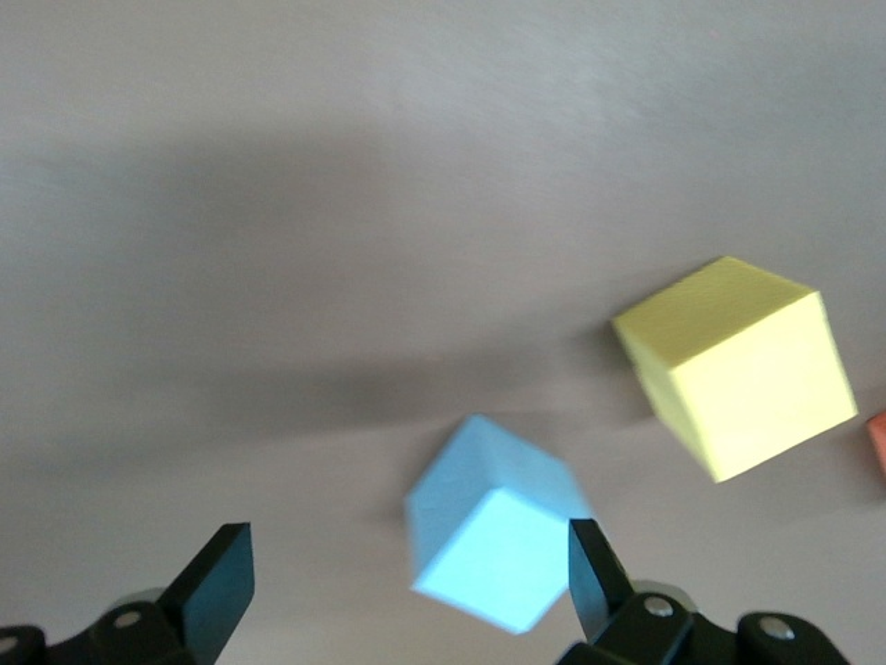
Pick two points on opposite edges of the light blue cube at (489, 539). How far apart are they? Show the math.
Real size ~ 8.2 cm
Edges: (456, 606), (535, 447)
Apparent size = sqrt((535 - 456)**2 + (606 - 447)**2) = 178 px
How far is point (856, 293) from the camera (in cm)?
26.4
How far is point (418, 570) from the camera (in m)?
0.234
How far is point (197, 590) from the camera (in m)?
0.115
